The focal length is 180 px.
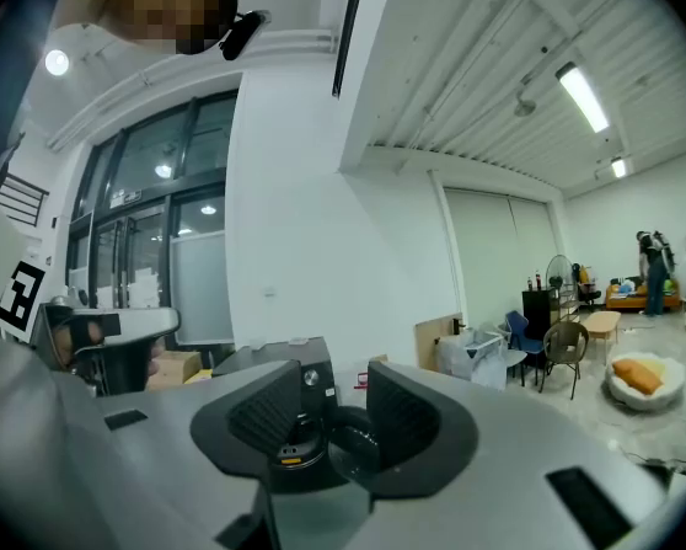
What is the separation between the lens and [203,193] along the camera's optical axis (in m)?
1.708

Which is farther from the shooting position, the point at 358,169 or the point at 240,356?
the point at 358,169

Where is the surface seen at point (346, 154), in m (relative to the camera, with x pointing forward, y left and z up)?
(1.449, -0.032, 1.056)

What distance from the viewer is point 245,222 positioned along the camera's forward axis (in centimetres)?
149.4

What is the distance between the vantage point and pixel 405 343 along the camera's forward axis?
1.662m

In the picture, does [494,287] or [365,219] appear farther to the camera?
[494,287]

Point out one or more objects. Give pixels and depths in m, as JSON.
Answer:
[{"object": "open door", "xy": [349, 432], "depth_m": 0.577}]

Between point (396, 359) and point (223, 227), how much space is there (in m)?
2.244

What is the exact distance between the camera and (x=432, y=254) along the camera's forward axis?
1.798 metres

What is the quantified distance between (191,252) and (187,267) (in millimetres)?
166

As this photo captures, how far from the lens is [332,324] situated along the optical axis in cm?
156.1

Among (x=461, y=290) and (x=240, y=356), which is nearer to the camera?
(x=240, y=356)

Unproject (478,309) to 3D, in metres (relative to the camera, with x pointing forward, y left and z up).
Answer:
(2.016, -1.694, -0.437)

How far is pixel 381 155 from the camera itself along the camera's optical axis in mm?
1700

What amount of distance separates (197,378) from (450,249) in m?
2.672

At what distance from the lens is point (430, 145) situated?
1.685 m

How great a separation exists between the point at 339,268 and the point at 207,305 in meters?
1.438

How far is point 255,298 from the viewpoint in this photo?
4.817ft
